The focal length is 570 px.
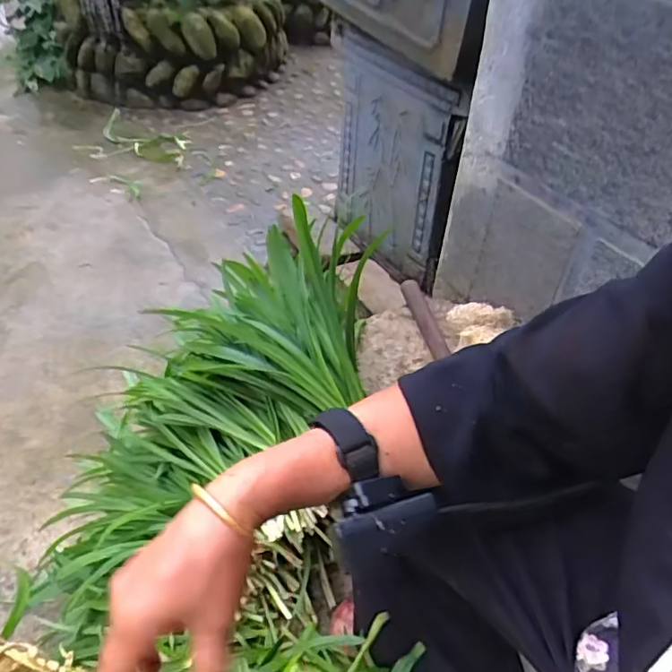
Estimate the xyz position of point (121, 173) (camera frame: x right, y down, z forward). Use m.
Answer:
(-0.680, -0.515, 1.812)

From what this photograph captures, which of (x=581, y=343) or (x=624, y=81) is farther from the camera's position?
(x=624, y=81)

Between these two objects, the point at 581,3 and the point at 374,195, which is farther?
the point at 374,195

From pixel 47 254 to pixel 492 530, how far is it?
1.413 metres

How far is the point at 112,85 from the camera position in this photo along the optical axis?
7.341 feet

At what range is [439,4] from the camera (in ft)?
2.918

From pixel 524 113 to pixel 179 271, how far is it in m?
1.007

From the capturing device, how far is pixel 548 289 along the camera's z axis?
737 millimetres

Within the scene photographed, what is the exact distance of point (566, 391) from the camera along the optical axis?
341mm

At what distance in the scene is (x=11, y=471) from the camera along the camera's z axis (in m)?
0.981

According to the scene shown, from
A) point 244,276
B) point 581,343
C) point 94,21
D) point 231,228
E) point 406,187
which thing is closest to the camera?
point 581,343

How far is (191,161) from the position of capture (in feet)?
6.243

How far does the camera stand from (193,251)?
4.934ft

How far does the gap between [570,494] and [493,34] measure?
1.805 ft

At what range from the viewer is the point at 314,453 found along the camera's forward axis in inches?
14.34

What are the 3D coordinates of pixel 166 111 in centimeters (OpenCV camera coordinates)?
(-65.8, -87.0, 221.7)

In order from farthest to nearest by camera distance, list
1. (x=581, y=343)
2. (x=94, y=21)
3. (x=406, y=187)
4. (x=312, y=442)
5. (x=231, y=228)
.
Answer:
(x=94, y=21) → (x=231, y=228) → (x=406, y=187) → (x=312, y=442) → (x=581, y=343)

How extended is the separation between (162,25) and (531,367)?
223.7 centimetres

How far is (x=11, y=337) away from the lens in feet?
4.098

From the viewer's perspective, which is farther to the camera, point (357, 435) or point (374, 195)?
point (374, 195)

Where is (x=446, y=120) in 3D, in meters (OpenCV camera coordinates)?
(0.190, -0.369, 0.980)

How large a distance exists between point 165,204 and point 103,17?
94.5 cm

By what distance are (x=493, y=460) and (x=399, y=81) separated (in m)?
0.897
